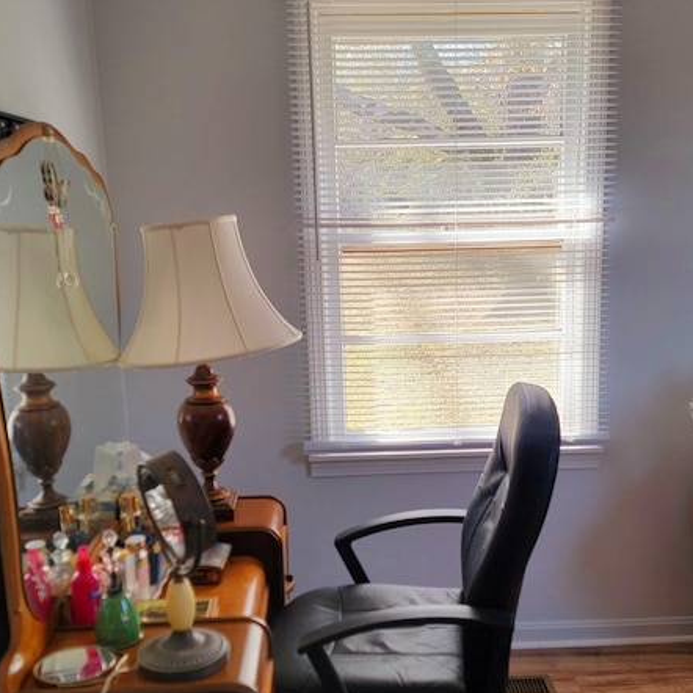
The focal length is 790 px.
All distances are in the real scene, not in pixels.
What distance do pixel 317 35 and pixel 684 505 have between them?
6.01 ft

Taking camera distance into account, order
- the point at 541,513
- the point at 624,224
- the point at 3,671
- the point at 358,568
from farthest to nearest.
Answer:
1. the point at 624,224
2. the point at 358,568
3. the point at 541,513
4. the point at 3,671

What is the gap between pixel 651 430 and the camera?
2.44 m

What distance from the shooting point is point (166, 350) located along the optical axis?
1663 millimetres

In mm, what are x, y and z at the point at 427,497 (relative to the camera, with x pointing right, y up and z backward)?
(256, -479, -2468)

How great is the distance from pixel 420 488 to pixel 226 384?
0.68 metres

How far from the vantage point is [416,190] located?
233 centimetres

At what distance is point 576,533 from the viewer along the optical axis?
2483mm

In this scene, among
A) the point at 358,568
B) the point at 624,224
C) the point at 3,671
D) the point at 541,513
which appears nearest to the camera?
the point at 3,671

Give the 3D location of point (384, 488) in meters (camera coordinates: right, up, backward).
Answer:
(0.12, -0.45, -2.46)

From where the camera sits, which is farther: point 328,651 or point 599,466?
point 599,466

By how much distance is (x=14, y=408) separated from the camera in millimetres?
1442

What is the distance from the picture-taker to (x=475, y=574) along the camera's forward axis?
5.02 feet

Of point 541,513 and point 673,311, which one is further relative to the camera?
point 673,311

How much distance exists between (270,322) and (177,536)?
1.60 ft

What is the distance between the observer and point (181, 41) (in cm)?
229

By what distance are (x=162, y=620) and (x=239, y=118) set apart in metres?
1.45

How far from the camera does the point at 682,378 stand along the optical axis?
242cm

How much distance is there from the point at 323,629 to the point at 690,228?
5.45ft

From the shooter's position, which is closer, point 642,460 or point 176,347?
point 176,347

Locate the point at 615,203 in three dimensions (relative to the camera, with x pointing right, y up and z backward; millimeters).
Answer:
(812, 433, -2352)

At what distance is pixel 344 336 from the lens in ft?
7.87

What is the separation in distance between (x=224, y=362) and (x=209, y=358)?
756 millimetres
